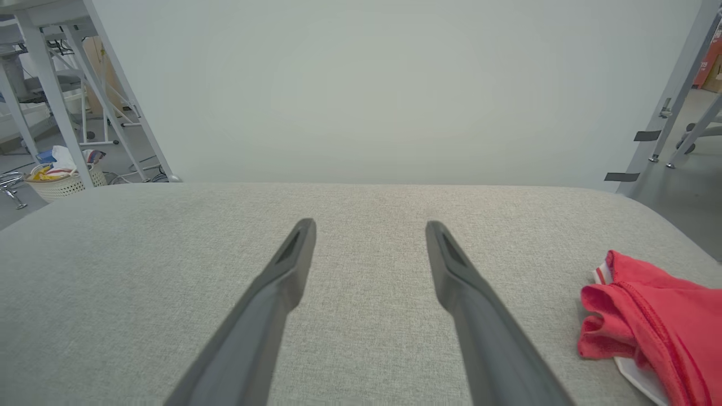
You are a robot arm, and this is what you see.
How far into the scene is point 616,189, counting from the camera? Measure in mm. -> roughly 603 millimeters
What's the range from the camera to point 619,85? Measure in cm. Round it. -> roughly 49 centimeters
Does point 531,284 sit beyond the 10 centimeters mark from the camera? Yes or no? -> yes
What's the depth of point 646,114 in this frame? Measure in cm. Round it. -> roughly 50 centimeters
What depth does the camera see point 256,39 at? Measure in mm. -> roughly 566 millimeters
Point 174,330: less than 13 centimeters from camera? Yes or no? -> no
